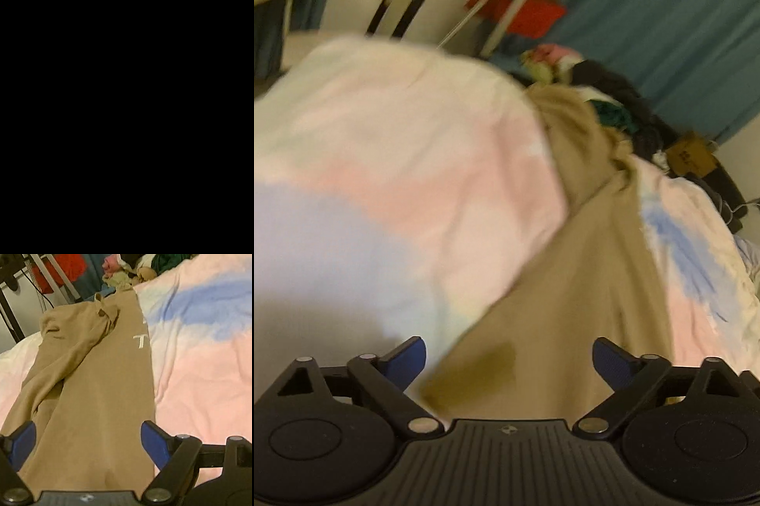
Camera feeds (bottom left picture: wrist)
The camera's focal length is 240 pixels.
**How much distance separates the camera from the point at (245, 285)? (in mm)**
411 millimeters

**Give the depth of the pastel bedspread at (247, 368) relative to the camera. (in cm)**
28.0 centimeters

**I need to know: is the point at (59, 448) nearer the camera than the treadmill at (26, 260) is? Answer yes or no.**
yes

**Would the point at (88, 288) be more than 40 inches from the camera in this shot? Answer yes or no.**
yes

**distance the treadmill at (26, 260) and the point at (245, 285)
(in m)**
1.045 meters

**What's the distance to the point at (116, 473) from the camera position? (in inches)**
9.2 inches

